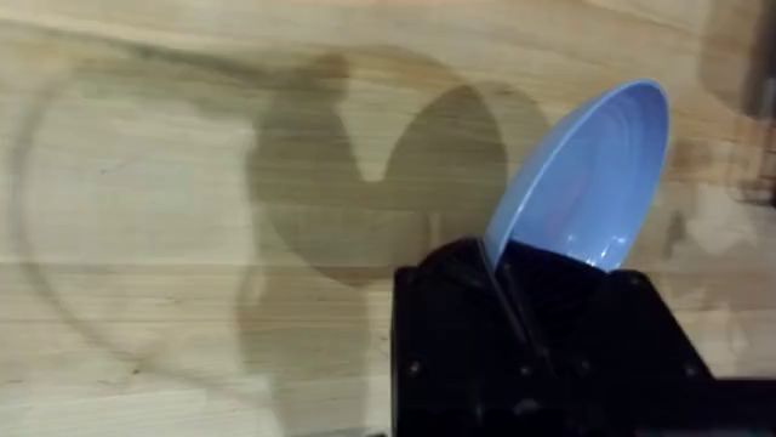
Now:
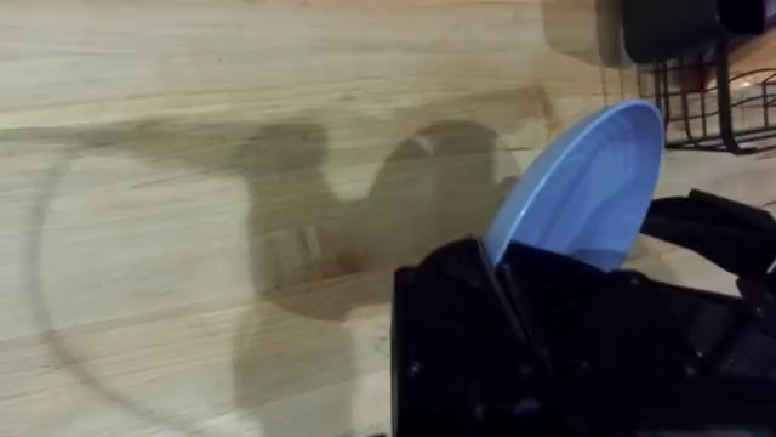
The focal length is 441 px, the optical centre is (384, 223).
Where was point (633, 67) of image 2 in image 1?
[768, 120]
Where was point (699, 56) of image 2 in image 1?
out of view
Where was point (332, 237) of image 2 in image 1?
[458, 227]
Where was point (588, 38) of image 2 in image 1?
[736, 81]
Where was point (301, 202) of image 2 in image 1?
[438, 186]
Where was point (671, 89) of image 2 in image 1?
out of view
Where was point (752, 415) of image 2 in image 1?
on the gripper
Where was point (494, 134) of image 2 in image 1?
hidden
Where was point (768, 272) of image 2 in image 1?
out of view
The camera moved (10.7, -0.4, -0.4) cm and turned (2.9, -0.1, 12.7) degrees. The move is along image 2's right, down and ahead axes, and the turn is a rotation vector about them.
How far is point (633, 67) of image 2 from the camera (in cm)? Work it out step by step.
In image 1: (768, 120)
Lens distortion: small
Corrected for the turn = (768, 120) rotated by (-2.9, 0.1, -12.7) degrees = (734, 63)
Disparity in x = 734 - 633 = 101 px
Pixels from centre = 734 - 384 = 350 px
Depth = (focal length × move right - pixels from centre × move ahead) / disparity = (441 × 10.7 - 350 × (-0.4)) / 101 = (4718.7 - (-140)) / 101 = 4858.7 / 101 = 48.1 cm
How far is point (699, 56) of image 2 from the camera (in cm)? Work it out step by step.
In image 1: out of view, so can't triangulate
Depth ≈ 49.7 cm
